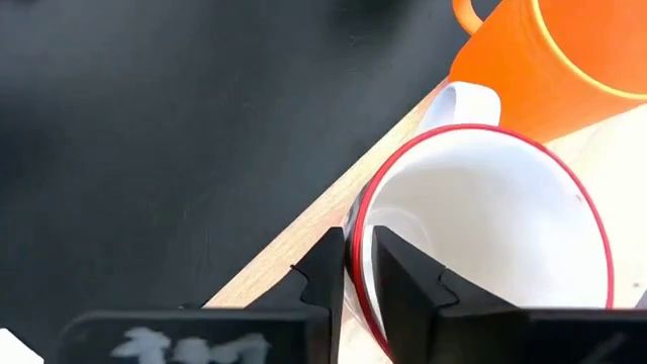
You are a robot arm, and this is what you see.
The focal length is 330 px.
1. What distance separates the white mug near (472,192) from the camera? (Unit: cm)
13.1 centimeters
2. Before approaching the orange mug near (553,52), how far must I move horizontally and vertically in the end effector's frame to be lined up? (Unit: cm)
8.6 centimeters to the right, 5.9 centimeters up
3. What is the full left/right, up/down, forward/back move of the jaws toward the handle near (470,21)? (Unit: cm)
8.6 centimeters to the right, 8.0 centimeters up, 14.3 centimeters forward
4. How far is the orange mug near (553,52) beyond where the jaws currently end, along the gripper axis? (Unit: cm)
5.2 centimeters
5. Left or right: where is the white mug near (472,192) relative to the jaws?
right
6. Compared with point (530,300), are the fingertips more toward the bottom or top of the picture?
top
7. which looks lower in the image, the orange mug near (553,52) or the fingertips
the fingertips
